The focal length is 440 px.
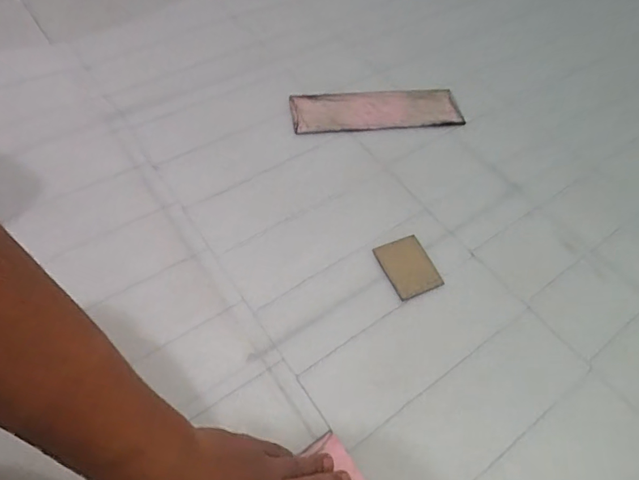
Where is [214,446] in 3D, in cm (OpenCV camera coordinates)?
(-7.0, 13.7, 29.1)

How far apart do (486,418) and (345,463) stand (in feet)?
0.458

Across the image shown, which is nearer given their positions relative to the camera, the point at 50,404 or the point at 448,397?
the point at 50,404

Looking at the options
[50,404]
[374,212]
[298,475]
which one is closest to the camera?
[50,404]

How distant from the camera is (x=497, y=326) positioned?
1.528 ft

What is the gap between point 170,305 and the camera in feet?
1.500

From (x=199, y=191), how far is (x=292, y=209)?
0.387 feet

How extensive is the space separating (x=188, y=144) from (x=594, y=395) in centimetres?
54.5

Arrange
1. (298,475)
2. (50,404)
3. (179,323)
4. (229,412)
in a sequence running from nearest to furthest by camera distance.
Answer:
(50,404), (298,475), (229,412), (179,323)

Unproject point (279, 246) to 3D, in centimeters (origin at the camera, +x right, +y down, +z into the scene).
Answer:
(-4.7, 0.8, 51.7)

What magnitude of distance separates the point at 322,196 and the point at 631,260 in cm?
38.2

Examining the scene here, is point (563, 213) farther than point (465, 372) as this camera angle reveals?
Yes

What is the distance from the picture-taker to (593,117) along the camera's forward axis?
746 mm

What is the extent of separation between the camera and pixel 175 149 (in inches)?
22.53

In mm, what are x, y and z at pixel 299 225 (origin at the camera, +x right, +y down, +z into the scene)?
(-24, -18, 542)

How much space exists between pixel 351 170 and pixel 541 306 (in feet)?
0.917

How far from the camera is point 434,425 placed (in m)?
0.404

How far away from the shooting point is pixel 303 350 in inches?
17.25

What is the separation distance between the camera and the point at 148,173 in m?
0.548

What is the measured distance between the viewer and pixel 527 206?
1.847ft

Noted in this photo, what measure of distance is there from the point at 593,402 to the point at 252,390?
330 millimetres

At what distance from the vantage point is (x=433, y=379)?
1.405 ft

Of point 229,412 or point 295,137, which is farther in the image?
point 295,137
